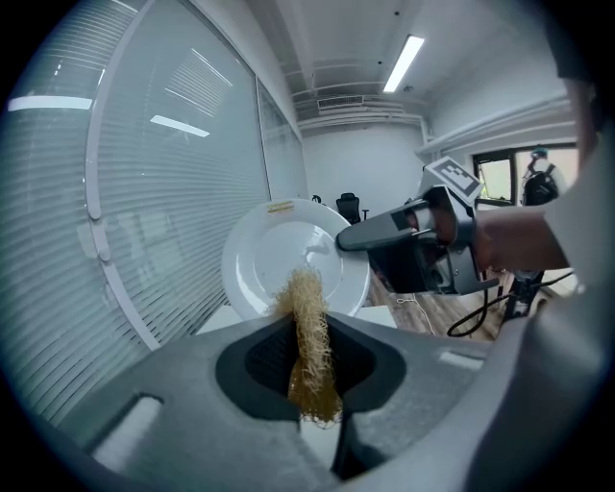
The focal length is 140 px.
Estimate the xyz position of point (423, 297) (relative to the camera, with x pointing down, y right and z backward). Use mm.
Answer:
(654, 1390, -1408)

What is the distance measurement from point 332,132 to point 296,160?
60.75 inches

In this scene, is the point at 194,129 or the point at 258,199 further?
the point at 258,199

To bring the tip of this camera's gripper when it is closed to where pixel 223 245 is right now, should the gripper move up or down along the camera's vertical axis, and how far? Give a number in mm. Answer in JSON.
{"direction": "up", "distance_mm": 41}

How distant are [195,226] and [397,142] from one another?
13.313 feet

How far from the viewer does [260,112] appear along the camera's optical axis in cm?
97.2

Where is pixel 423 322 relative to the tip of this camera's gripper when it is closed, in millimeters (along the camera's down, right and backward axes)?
(729, 1132, -985)

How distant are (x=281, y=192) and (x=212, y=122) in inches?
36.24

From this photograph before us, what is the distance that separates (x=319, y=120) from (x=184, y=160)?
3059 millimetres

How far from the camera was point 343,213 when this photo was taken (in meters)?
3.06

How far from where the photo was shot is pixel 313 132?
9.486ft

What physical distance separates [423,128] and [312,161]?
103.58 inches

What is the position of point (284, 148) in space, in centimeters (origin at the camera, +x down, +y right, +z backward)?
(-118.6, -27.6, -163.1)

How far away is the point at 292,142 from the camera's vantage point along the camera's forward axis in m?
2.04

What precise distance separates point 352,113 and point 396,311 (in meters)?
3.42

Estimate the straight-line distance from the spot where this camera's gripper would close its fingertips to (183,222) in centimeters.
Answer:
54.8

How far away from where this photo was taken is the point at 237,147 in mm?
718

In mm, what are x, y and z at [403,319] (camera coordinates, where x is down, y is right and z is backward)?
(765, 956, -1195)

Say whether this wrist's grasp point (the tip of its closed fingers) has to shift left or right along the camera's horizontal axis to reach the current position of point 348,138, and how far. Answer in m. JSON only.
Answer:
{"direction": "right", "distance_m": 0.933}

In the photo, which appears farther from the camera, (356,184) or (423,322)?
(356,184)

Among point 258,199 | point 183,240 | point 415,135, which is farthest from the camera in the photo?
point 415,135

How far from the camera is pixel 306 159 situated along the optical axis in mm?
3064

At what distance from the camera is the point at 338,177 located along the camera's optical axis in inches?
121.24

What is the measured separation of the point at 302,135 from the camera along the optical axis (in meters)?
2.94

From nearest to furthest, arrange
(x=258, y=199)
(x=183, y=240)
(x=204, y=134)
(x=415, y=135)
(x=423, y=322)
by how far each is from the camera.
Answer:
(x=183, y=240) → (x=204, y=134) → (x=258, y=199) → (x=423, y=322) → (x=415, y=135)

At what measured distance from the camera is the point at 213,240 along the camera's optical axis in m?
0.56

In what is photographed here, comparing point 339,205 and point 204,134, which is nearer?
point 204,134
